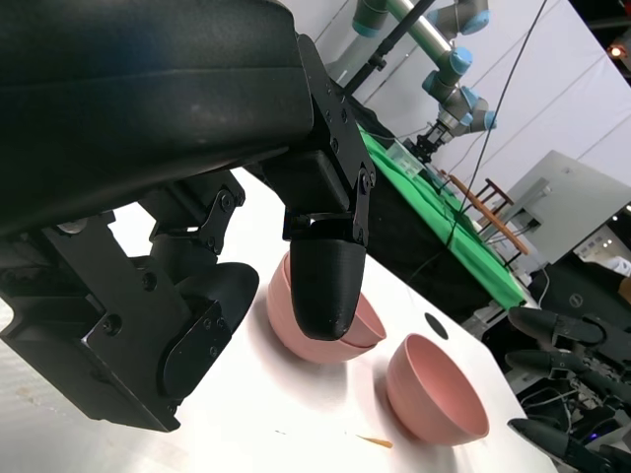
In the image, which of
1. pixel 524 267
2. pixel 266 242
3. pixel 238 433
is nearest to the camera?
pixel 238 433

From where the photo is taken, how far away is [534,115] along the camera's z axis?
2.12 metres

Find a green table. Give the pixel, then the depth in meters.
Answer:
(433, 208), 1.115 meters

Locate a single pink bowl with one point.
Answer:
(433, 389)

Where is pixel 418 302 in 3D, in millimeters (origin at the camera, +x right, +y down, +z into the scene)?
(180, 121, 720)

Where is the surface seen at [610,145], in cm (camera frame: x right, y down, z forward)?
(163.5, -51.5, 218.2)

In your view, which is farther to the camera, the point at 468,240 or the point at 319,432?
the point at 468,240

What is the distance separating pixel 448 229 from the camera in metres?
1.06

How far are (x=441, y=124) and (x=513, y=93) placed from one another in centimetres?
98.6

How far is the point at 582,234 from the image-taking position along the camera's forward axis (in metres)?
1.38

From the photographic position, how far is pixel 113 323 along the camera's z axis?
0.08 meters

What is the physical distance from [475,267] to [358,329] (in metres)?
0.89

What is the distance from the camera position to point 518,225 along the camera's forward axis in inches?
65.52

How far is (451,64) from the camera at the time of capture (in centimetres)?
124.8

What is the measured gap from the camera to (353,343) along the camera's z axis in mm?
319

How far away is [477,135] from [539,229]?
758 millimetres

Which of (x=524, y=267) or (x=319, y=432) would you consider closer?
(x=319, y=432)

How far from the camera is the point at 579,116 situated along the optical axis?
2.12 meters

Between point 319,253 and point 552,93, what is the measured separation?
95.57 inches
